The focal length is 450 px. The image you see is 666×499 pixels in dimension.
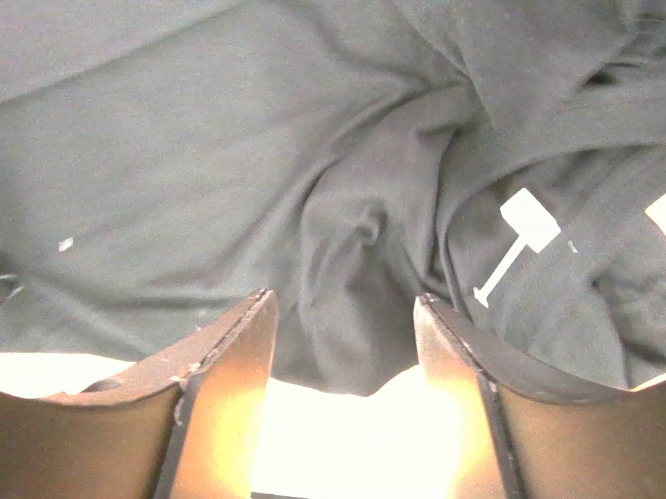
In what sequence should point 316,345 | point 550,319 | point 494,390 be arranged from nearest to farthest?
1. point 494,390
2. point 550,319
3. point 316,345

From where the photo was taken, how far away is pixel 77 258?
364 mm

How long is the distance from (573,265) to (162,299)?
0.931 ft

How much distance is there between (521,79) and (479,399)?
0.182m

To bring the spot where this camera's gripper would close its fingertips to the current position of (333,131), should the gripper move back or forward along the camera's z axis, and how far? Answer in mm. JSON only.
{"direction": "forward", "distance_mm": 101}

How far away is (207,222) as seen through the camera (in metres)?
0.303

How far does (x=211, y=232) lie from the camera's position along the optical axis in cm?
30.6

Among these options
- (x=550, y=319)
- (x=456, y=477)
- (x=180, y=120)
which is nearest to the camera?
(x=456, y=477)

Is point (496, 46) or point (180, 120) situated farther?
point (180, 120)

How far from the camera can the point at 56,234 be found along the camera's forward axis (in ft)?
1.185

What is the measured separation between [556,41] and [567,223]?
0.088 metres

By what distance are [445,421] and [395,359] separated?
19.4cm

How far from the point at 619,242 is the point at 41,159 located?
1.262 feet

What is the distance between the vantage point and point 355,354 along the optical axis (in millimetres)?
301

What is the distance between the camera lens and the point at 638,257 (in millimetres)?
222

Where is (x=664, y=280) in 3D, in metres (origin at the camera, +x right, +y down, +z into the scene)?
(0.170, 0.016, 0.222)

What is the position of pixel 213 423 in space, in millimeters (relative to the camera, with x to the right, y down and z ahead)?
(-23, 34, 88)

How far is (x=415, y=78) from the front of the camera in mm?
225

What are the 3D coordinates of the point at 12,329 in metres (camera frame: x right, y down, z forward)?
(-0.308, 0.077, 0.435)

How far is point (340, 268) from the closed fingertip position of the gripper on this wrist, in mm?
135

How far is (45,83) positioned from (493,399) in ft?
1.152

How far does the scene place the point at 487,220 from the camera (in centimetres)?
24.1

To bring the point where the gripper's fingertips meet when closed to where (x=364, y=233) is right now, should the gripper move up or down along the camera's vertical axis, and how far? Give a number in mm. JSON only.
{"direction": "up", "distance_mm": 26}

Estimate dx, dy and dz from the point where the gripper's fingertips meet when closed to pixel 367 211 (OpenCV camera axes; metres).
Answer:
(0.017, -0.039, 0.114)

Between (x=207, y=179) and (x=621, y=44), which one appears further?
(x=207, y=179)

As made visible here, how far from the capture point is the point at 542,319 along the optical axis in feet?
0.828

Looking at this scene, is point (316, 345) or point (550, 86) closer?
point (550, 86)
